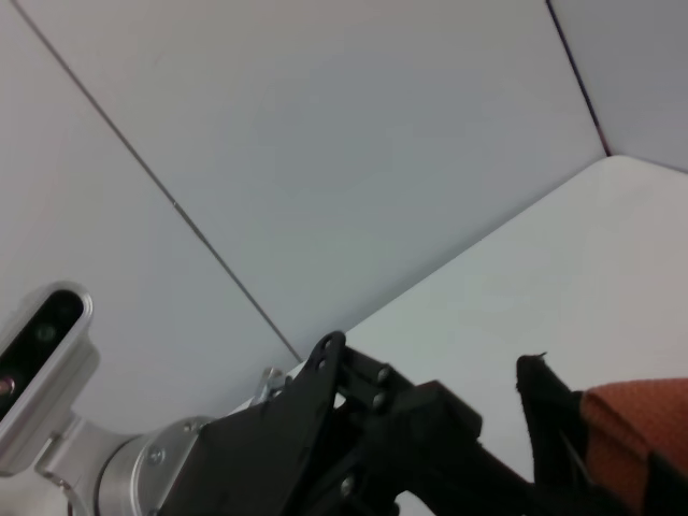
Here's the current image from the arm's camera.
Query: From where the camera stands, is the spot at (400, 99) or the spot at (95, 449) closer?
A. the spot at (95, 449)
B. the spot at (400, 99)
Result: A
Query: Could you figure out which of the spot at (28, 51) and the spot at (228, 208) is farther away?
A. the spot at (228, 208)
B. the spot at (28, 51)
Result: A
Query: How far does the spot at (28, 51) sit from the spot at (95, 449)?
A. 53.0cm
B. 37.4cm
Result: B
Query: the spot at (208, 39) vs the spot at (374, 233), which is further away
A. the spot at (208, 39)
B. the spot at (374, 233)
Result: B
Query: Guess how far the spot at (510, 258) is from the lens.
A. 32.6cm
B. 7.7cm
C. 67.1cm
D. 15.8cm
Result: C
